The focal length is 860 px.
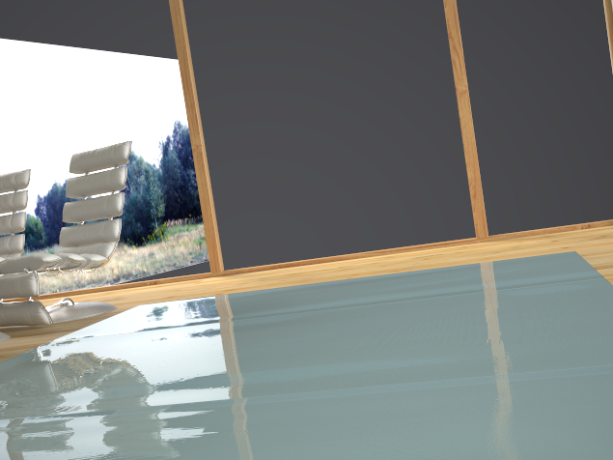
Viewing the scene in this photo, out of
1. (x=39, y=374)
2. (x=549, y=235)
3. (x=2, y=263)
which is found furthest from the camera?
(x=549, y=235)

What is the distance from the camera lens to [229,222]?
6143 mm

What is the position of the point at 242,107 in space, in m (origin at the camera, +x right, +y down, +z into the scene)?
(-0.45, -0.86, 6.06)

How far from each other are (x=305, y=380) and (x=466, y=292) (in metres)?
1.40

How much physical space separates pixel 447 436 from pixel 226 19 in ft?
15.9

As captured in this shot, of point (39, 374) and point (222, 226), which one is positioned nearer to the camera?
point (39, 374)

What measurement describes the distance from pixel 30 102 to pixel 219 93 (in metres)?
1.50

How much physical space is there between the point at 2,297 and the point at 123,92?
2148mm

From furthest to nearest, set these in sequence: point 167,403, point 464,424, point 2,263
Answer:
point 2,263
point 167,403
point 464,424

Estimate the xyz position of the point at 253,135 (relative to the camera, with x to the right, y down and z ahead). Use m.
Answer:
(-0.38, -0.67, 6.06)

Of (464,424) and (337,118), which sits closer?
(464,424)

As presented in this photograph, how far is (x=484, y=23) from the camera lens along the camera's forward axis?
5.70 meters

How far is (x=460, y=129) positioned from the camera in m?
5.77

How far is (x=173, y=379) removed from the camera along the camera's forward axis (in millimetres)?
2587

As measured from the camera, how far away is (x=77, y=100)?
631 centimetres

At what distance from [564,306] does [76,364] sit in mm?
1737

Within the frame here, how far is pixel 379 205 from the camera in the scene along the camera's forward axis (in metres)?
5.92

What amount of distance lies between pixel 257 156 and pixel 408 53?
1252mm

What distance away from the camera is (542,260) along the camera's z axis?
4270mm

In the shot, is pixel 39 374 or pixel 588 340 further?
pixel 39 374

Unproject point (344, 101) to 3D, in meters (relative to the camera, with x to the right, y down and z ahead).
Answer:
(0.26, -0.88, 5.91)

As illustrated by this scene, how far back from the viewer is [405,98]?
5833mm

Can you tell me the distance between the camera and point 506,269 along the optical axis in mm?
4130
